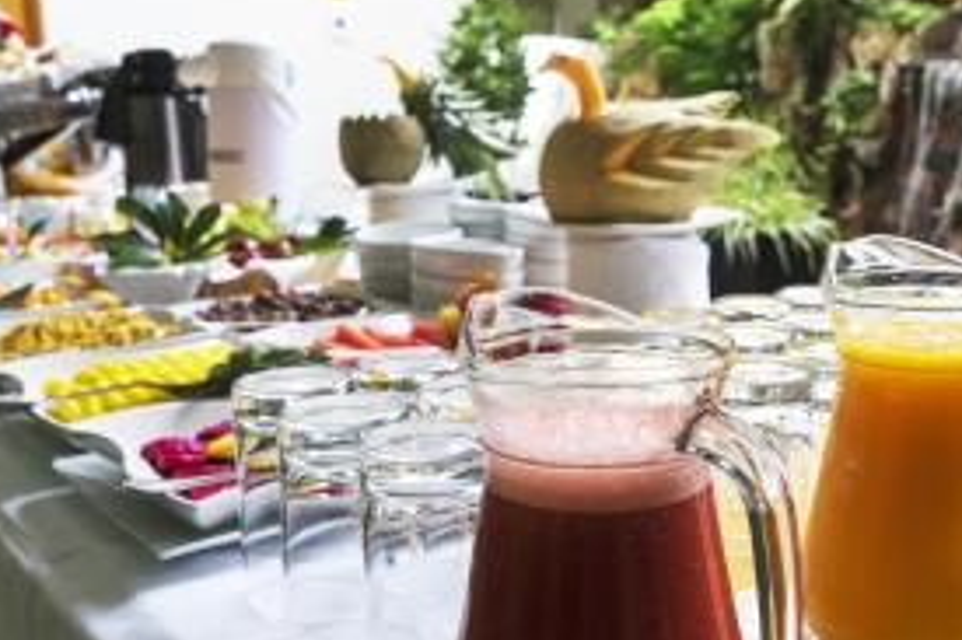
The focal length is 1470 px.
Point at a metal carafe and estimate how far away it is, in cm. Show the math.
Position in the image: (155, 120)
Opposite edges: (134, 54), (176, 183)
Span in pixels = sqrt((176 - 134)^2 + (183 - 54)^2) = 136 px
Physical span ≈ 24.4 cm
Depth = focal length * physical span / span in pixels = 1470 * 24.4 / 136 = 263.7 cm
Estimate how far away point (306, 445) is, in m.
0.927
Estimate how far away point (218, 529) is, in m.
1.016
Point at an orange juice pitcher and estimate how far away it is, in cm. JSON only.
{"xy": [939, 470], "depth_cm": 76.1}
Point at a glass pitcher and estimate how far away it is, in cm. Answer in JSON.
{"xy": [613, 599], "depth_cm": 64.2}
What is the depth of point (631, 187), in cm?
152.8
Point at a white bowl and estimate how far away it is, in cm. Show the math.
Position in the image: (159, 281)
Opposite edges: (106, 285), (211, 271)
Span in pixels = sqrt((211 - 106)^2 + (285 - 271)^2) = 106 px
Physical span ≈ 13.3 cm
Depth = focal length * physical span / span in pixels = 1470 * 13.3 / 106 = 184.4 cm
